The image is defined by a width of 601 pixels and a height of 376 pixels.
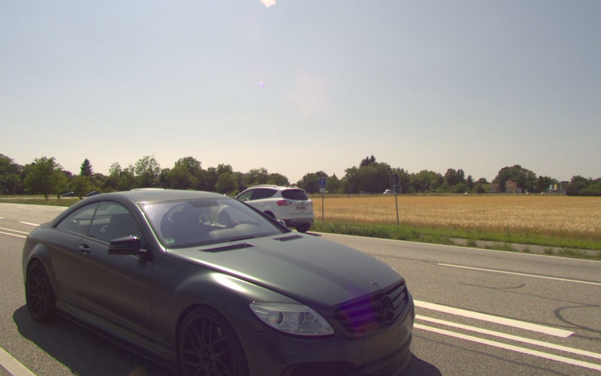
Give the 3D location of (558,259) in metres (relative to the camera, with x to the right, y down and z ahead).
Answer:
(6.03, 1.62, 10.31)

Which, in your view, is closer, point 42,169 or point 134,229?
point 134,229

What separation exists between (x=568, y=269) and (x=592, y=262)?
1678 millimetres

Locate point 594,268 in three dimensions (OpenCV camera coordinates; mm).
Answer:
(5894, 1569, 8860)

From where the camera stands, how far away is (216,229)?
5.26 meters

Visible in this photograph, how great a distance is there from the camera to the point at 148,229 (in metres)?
5.46

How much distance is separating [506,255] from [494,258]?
2.63 ft

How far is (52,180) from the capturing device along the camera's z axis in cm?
7050

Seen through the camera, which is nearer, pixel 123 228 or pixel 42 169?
pixel 123 228

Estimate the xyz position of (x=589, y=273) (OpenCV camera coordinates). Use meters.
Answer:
(5.37, 1.55, 8.22)

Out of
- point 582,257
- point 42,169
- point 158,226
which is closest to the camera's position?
point 158,226

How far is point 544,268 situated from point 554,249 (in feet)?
19.7

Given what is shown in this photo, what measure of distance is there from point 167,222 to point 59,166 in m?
76.2

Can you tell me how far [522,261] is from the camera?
9.65 metres

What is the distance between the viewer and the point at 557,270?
850cm

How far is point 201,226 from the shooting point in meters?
5.27

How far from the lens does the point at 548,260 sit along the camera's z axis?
9.81 m

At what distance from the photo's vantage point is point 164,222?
205 inches

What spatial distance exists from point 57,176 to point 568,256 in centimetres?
7697

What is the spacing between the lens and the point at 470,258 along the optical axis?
9.92 metres

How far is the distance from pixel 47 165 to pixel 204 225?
254 feet

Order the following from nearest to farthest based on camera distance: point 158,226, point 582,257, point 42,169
point 158,226
point 582,257
point 42,169
